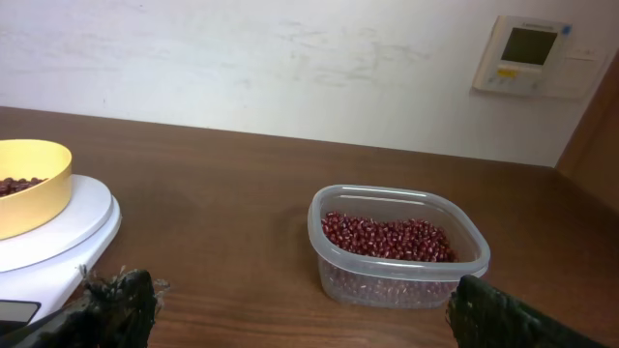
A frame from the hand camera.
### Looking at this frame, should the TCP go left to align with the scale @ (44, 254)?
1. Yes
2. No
1.

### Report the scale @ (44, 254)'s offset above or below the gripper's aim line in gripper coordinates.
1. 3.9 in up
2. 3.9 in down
2.

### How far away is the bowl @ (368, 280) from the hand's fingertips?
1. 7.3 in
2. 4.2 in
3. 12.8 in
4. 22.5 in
1.

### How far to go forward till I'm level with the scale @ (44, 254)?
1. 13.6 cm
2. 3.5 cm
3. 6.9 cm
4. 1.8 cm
1.

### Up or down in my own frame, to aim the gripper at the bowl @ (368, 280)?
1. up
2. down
2.

